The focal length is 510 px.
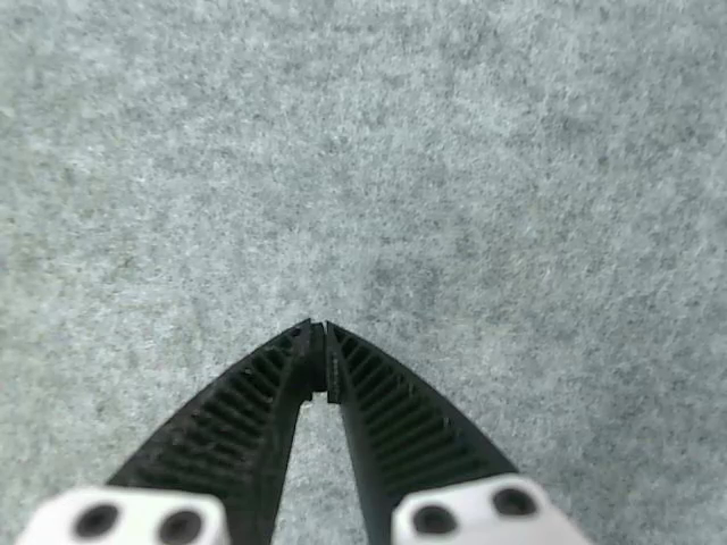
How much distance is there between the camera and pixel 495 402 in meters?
0.14

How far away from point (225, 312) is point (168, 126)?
0.05m

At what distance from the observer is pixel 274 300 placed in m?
0.14

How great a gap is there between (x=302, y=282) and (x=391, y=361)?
0.118 feet

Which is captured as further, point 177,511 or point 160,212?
point 160,212

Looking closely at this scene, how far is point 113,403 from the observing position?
145mm

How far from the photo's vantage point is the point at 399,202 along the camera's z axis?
132 mm

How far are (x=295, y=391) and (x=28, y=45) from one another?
106 millimetres

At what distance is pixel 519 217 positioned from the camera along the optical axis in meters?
0.13

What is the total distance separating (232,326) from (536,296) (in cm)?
8.2

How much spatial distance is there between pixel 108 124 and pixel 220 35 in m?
0.04

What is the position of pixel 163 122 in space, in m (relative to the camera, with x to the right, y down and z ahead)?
(-0.048, -0.036, 0.129)

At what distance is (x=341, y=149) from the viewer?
13.0 cm

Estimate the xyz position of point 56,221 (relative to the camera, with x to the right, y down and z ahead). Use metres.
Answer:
(-0.078, -0.011, 0.135)

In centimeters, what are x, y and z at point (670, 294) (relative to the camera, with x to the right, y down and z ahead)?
(8.3, 0.8, 13.7)

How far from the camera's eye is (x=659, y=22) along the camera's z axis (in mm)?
123

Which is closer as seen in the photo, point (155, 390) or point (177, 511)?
point (177, 511)

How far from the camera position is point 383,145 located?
13.0cm

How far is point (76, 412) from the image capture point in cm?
14.6

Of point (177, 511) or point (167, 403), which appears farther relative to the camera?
point (167, 403)

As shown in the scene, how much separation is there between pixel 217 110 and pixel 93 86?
0.03 metres
